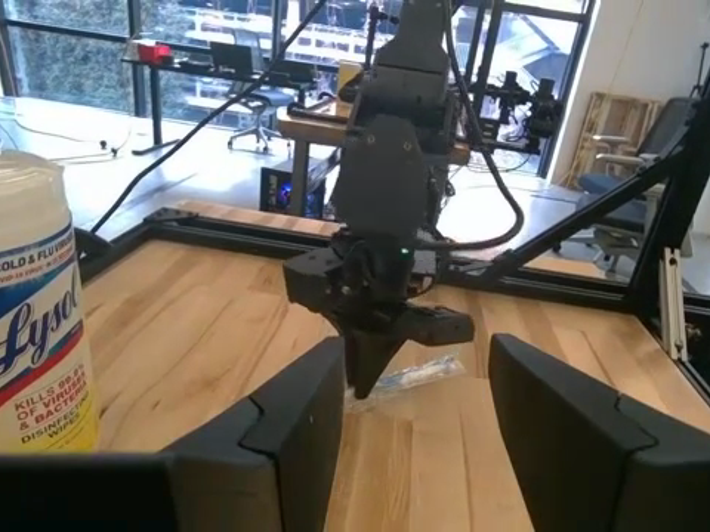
Estimate the camera's range to point 685,293. Tell me briefly.
It's about 692 millimetres away.
What's the depth of point 596,272 in this frame? Tell me briefly.
About 761 millimetres from the camera.
Can you tell me whether point 147,246 or point 49,31 is closer to the camera? Tell me briefly.
Pretty sure it's point 147,246.
What's the distance to point 195,164 from the camera position? Tell me briefly.
Roughly 3847 millimetres.
Pick the farther one: point 491,457 or point 576,152. Tell me briefly.
Point 576,152 is the farther one.
